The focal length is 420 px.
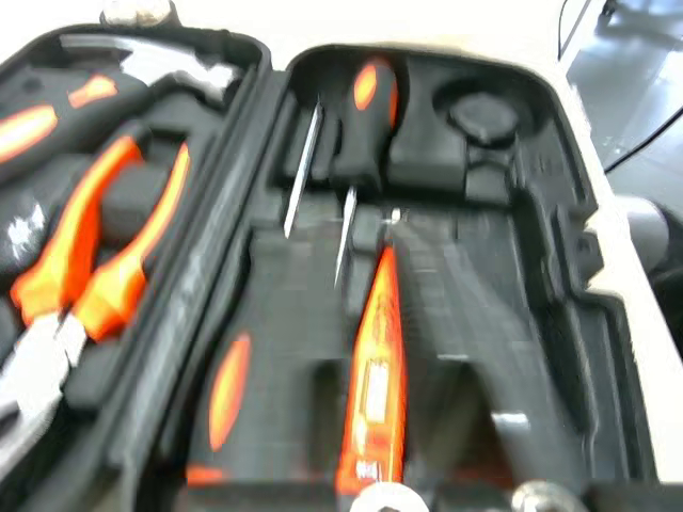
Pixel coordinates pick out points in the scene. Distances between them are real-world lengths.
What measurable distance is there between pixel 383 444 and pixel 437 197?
0.414ft

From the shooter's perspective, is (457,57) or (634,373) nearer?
(634,373)

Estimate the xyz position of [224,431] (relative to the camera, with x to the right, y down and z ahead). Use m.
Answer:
(-0.021, 0.031, 0.074)

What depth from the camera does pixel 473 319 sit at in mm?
71

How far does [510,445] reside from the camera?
61 mm

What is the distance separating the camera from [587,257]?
0.504ft

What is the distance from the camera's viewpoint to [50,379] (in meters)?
0.13

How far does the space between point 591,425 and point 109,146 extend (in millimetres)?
207

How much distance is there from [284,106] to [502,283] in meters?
0.12

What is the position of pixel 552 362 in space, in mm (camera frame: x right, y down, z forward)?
(69, 35, 138)

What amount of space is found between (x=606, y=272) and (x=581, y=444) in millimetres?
73

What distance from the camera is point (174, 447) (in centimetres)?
12.1

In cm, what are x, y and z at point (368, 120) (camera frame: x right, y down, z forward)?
(1.2, -6.1, 19.0)

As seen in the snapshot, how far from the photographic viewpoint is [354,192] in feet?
0.59

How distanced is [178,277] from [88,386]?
0.04m

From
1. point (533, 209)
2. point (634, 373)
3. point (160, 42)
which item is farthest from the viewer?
point (160, 42)

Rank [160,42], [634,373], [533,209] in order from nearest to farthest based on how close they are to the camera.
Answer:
1. [634,373]
2. [533,209]
3. [160,42]

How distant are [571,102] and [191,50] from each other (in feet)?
0.66

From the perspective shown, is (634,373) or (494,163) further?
(494,163)

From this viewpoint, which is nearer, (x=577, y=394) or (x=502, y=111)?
(x=577, y=394)

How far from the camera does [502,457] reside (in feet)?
0.20

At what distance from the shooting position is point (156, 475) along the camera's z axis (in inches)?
4.55

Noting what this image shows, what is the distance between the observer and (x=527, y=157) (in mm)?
190
